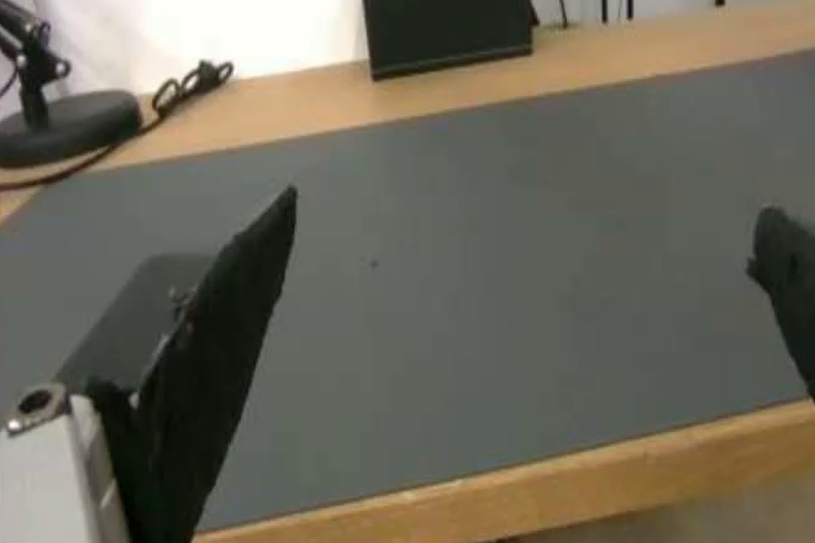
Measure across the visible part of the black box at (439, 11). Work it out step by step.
True span ≈ 19.5 cm
Edges: (365, 22), (529, 0)
Apparent span = √((529 - 365)² + (22 - 0)²) = 165 px
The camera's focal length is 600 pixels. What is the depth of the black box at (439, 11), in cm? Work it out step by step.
Depth = focal length × true span / apparent span = 600 × 19.5 / 165 = 70.9 cm
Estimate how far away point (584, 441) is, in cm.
24.8
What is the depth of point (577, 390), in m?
0.270
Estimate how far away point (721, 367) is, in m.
0.270
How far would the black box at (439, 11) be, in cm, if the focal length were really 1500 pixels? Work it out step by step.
Depth = focal length × true span / apparent span = 1500 × 19.5 / 165 = 177.3 cm
